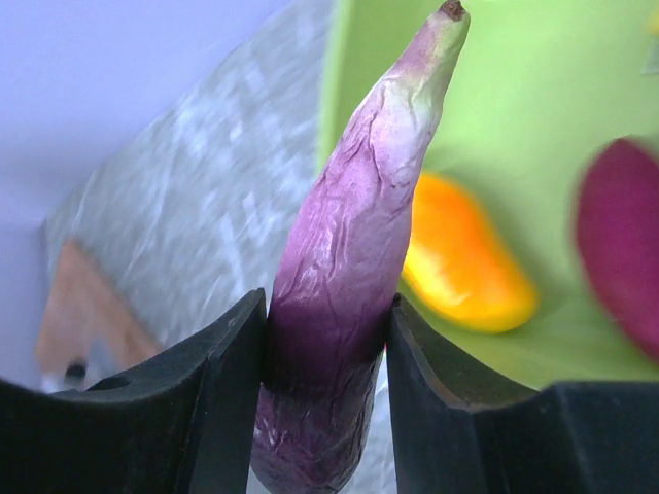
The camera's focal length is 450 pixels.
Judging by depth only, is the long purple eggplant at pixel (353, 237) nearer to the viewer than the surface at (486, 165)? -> yes
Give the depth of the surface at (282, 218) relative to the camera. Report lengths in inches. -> 16.4 inches
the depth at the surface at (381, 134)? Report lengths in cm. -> 11.5 centimetres
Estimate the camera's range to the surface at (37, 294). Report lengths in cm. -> 78.0 centimetres
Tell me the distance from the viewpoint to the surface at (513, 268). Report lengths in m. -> 0.249 metres
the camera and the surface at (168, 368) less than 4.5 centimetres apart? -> no
